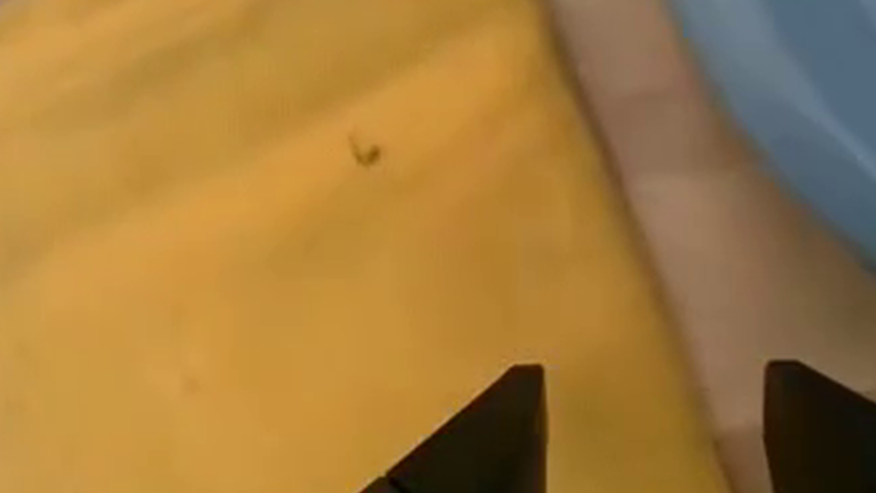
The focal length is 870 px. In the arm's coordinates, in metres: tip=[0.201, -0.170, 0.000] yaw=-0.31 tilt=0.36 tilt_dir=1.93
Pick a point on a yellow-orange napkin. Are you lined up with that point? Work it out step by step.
Yellow-orange napkin: pixel (194, 221)
Spot straight below the gripper: (651, 384)
Offset right in the image ≈ -0.066 m
Offset up in the image ≈ 0.021 m
Image right, in the arm's axes = (cos(yaw), sin(yaw)) = (cos(-0.31), sin(-0.31)) = (0.952, -0.305)
Image up, in the arm's axes = (-sin(yaw), cos(yaw)) = (0.305, 0.952)
Move = offset right · image right + offset up · image up = -0.066 · (0.952, -0.305) + 0.021 · (0.305, 0.952) = (-0.056, 0.040) m
Target = tip + move = (0.201, -0.170) + (-0.056, 0.040) = (0.145, -0.130) m
Distance to move = √((-0.056)² + 0.040²) = 0.069 m
Lined up (within 0.02 m)? 0.069 ≥ 0.02, so no
